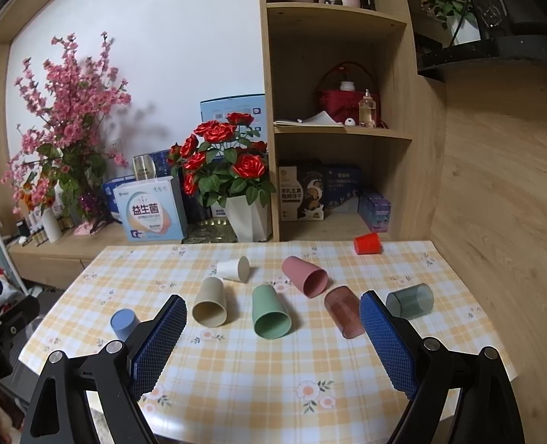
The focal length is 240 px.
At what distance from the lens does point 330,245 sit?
0.721 meters

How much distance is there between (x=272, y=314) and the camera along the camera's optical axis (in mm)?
466

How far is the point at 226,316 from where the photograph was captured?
438mm

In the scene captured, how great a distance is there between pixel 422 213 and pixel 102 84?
5.028 feet

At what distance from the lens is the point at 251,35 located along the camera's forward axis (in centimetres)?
76.2

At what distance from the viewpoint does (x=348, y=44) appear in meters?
0.728

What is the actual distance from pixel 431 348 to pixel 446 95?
77.9 cm

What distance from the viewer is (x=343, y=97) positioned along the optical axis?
0.715m

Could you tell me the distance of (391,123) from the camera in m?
0.699

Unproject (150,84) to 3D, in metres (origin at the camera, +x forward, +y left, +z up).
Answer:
(0.850, 0.561, 0.647)

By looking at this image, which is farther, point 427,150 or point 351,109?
point 351,109

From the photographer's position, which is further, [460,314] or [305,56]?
[305,56]

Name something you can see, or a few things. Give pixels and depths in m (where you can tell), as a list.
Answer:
- shelf (336, 131): 0.581 m
- beige cup (211, 303)

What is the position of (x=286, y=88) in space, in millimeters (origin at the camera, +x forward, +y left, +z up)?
(836, -52, 536)

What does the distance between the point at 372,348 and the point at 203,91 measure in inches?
41.99

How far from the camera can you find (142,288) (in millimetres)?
556

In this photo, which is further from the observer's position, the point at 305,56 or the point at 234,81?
the point at 234,81

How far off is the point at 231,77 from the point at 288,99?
26.1 centimetres
